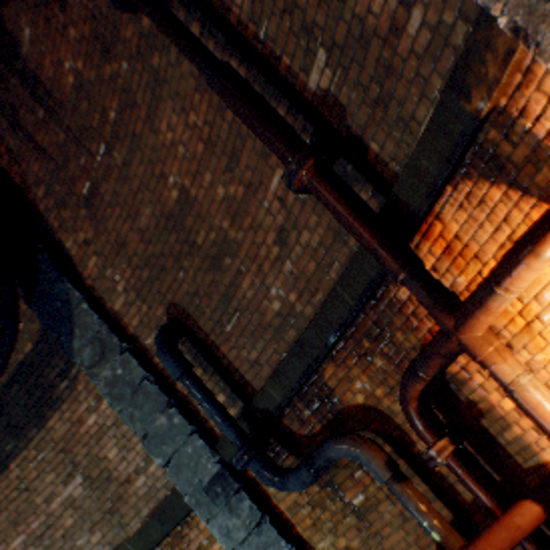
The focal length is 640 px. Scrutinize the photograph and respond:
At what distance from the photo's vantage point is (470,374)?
14.9ft

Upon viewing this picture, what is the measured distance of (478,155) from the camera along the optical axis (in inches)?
150

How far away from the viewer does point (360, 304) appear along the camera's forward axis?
16.3 ft

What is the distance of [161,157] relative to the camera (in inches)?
246

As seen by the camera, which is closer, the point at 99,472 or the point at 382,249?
the point at 382,249

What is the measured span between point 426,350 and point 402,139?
1377 millimetres

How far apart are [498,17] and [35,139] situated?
5615mm

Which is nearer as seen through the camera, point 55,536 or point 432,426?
point 432,426

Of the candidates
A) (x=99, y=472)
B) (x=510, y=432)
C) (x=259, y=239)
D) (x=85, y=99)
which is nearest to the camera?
(x=510, y=432)

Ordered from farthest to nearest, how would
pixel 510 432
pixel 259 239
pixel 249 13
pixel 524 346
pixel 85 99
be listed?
pixel 85 99 > pixel 259 239 > pixel 249 13 > pixel 510 432 > pixel 524 346

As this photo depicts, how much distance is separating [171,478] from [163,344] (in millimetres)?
1527

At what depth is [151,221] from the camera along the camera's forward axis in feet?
21.6

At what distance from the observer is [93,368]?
7080mm

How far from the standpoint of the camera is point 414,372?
173 inches

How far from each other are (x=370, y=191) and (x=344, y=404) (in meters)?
1.94

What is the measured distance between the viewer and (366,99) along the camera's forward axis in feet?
14.2

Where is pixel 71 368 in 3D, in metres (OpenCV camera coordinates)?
(-2.33, 1.12, 7.50)

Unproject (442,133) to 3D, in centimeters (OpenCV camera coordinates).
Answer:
(98, -80, 381)

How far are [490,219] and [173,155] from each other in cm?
319

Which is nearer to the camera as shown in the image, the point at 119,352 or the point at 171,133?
the point at 171,133

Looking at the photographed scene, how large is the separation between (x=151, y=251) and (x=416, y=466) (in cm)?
337

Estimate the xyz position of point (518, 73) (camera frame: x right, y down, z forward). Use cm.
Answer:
(125, -101, 337)

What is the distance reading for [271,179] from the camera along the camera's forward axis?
5344 millimetres
